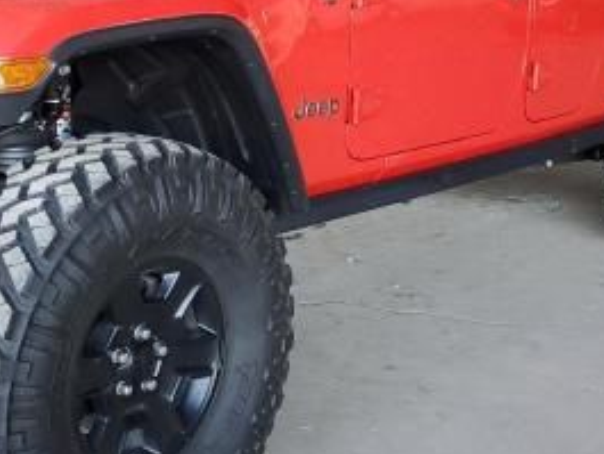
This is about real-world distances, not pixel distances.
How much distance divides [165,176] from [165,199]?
0.04 meters

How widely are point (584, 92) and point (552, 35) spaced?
0.37 m

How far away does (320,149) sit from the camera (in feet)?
9.04

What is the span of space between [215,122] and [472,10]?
94 cm

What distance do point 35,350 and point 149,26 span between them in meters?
0.63

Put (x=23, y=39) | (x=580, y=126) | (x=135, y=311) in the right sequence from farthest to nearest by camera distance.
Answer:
1. (x=580, y=126)
2. (x=135, y=311)
3. (x=23, y=39)

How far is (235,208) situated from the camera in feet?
7.50

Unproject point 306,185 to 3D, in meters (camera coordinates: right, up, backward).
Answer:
(0.01, 0.10, -2.75)

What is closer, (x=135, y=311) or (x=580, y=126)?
(x=135, y=311)

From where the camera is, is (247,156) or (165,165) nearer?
(165,165)

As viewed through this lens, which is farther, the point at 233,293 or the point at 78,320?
the point at 233,293

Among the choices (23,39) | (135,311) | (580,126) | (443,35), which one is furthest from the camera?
(580,126)

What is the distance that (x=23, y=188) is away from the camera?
6.58 feet

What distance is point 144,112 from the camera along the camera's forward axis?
2569mm

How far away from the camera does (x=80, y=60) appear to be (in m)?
2.33

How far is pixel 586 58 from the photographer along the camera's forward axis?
379 cm

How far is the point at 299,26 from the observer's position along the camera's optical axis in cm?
258

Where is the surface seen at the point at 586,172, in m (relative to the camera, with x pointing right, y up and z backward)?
(1.47, 0.29, -6.08)

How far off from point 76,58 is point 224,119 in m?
0.46

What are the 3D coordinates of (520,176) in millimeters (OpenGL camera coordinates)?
(1114, 263, -5971)

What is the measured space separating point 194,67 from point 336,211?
0.63m

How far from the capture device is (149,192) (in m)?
2.08

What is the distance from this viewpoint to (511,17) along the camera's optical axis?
3.31m
